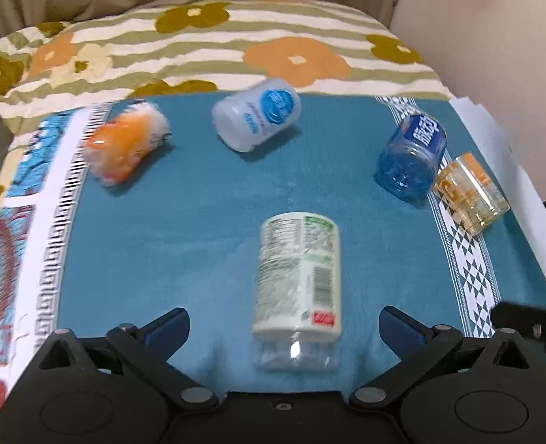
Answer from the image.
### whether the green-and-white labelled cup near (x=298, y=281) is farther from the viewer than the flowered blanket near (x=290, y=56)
Nope.

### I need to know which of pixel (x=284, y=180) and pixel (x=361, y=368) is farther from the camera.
Pixel (x=284, y=180).

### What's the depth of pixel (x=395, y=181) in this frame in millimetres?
Approximately 278 mm.

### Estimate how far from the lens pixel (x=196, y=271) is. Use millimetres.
Approximately 235 mm.

